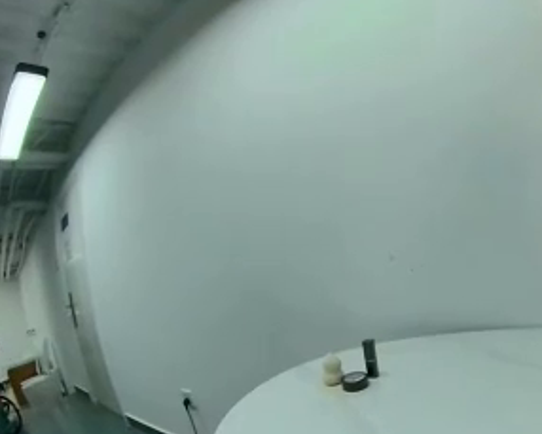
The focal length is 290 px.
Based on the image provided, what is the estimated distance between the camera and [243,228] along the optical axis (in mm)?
1127

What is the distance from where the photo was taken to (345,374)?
460mm

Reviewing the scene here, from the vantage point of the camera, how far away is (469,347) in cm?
45.5

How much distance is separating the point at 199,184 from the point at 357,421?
3.795 ft

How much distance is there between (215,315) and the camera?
4.083 feet

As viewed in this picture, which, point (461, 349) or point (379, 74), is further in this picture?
point (379, 74)

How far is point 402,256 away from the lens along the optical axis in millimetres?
709

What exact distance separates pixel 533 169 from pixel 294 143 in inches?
28.06

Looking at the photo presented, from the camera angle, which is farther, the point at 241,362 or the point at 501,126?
the point at 241,362

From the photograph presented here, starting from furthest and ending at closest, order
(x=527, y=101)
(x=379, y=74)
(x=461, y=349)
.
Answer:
(x=379, y=74) → (x=527, y=101) → (x=461, y=349)

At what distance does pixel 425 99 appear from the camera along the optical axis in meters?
0.71

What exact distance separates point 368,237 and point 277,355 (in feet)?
1.83

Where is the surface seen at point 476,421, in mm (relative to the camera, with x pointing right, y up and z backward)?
(229, -243, -222)

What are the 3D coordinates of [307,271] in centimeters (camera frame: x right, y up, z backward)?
(11.0, -17.0, -92.0)

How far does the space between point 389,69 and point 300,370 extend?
2.755ft

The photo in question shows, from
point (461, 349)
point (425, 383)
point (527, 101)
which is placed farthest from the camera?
point (527, 101)

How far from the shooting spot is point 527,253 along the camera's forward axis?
487 millimetres

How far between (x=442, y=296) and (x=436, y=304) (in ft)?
0.09

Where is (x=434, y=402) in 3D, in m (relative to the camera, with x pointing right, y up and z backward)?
(0.213, -0.259, -0.299)

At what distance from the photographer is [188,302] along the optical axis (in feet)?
4.52

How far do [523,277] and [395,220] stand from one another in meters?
0.37

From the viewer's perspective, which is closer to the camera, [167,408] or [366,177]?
[366,177]

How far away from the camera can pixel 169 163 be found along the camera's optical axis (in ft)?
4.97
